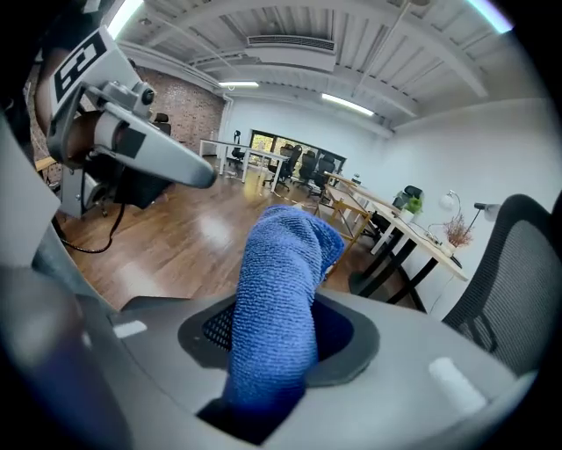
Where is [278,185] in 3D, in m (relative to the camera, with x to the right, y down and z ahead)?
(0.034, -0.966, 3.441)

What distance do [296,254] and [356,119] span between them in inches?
177.79

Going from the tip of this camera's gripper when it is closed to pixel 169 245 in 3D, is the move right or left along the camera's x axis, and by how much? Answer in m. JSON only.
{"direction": "left", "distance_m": 0.920}

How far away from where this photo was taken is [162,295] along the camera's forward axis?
2.006 feet

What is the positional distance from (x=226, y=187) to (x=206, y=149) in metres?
3.214

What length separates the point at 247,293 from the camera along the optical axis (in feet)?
0.206

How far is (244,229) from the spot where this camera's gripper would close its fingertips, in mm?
1370

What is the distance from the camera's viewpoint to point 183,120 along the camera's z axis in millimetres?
2881

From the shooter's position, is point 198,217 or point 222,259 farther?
point 198,217

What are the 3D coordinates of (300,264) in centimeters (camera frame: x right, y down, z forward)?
(1.3, 2.4, 7.3)

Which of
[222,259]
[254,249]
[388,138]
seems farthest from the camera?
[388,138]

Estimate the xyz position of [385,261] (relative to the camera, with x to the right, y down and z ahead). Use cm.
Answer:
(165.3, 61.1, 164.7)

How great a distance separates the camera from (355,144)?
3490mm

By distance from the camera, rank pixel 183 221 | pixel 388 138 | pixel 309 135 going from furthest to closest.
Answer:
pixel 309 135 > pixel 388 138 > pixel 183 221

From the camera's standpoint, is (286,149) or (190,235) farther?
(286,149)

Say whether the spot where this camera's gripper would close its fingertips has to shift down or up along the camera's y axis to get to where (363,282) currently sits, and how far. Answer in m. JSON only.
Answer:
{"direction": "down", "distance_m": 0.580}

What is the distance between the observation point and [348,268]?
1.324 meters

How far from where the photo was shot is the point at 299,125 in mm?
3717

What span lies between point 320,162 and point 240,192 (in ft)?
7.081

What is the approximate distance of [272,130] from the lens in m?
4.024

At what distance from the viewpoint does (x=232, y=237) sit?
127.1 cm

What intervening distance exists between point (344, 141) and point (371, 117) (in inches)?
43.96

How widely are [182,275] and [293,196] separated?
264.2 cm

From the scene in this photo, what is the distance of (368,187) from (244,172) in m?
3.318

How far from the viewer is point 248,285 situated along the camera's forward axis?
2.59 inches

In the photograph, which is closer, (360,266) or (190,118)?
(360,266)

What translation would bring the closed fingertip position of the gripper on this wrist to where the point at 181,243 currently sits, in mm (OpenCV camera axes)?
(-836, 136, 902)
